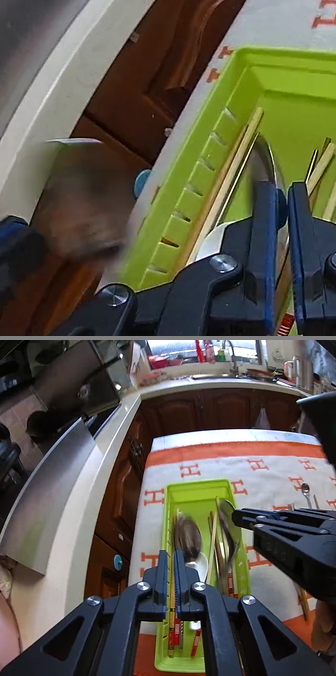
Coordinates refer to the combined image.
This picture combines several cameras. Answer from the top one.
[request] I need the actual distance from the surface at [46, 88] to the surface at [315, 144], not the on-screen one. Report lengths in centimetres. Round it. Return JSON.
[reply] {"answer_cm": 22}
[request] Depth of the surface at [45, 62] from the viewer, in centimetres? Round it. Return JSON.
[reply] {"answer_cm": 32}
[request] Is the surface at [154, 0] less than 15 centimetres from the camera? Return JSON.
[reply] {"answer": false}
